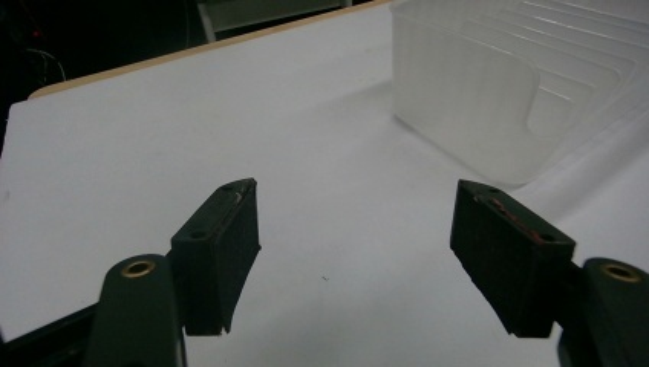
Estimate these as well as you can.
- Where along the depth axis is the container seen at <476, 92>, counting from the camera (inches)?
- Looks like 8 in.
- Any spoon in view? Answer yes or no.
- No
- Say the depth of the surface at <195, 55>. (Unit: inches)
- I'd estimate 17 in.
